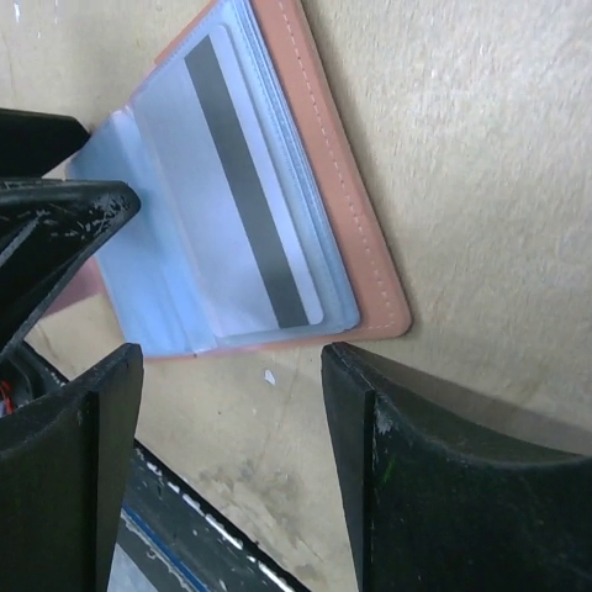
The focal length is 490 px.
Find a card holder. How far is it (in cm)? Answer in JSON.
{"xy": [230, 259], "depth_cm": 15.8}
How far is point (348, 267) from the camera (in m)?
0.130
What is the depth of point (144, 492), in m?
0.296
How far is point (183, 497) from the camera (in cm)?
26.0
